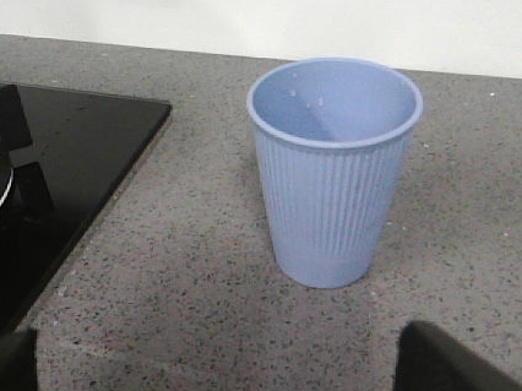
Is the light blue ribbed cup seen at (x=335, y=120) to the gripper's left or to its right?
right

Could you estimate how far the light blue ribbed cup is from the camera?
approx. 12.8in

